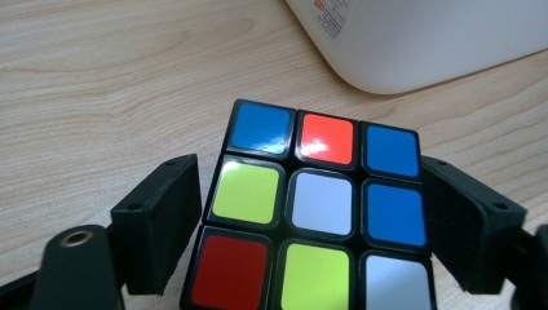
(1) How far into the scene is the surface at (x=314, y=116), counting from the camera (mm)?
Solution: About 72 mm from the camera.
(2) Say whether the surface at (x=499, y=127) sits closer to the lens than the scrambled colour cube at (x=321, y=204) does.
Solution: No
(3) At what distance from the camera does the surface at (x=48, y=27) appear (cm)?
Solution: About 16 cm from the camera.
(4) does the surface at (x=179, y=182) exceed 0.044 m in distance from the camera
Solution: Yes
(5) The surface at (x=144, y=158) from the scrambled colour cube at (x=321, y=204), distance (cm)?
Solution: I'd say 10 cm.
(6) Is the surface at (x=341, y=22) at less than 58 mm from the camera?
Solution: No
